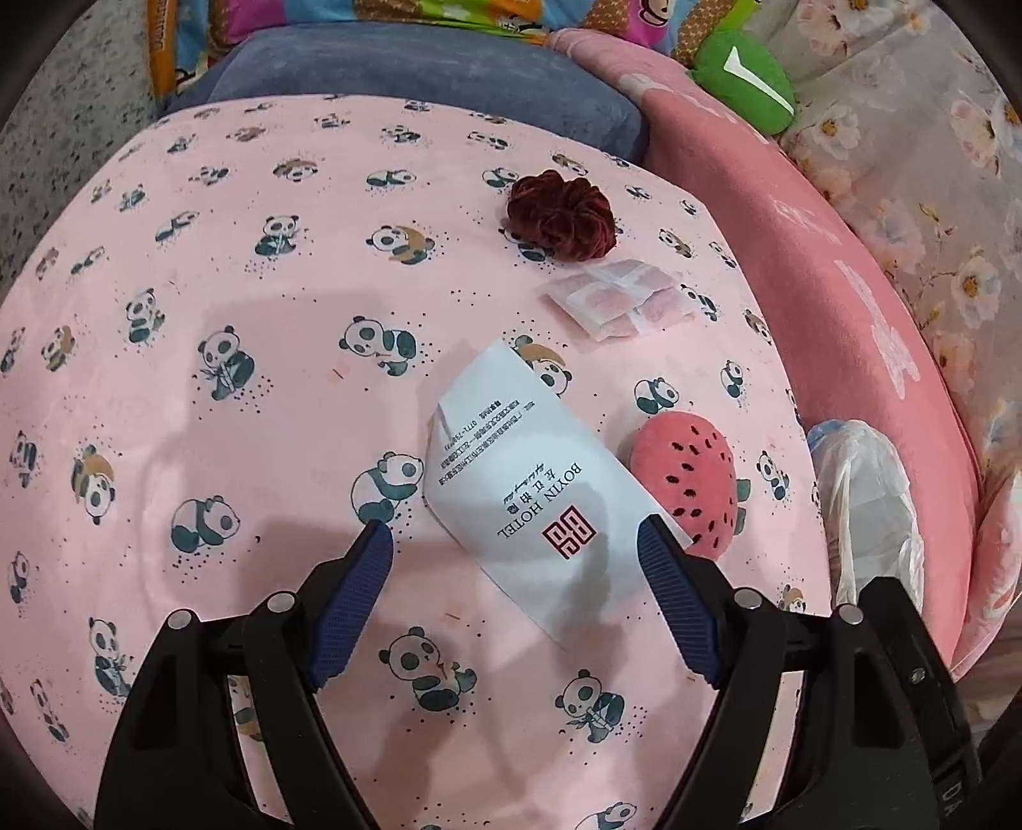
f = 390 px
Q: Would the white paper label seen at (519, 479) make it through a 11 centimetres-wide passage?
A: Yes.
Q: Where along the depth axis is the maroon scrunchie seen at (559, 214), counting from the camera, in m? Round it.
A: 0.21 metres.
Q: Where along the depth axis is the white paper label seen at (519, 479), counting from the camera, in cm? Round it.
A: 14 centimetres.
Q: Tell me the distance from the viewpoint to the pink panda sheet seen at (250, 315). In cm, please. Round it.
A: 15 centimetres.
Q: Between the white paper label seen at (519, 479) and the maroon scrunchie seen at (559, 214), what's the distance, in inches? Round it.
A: 6 inches.
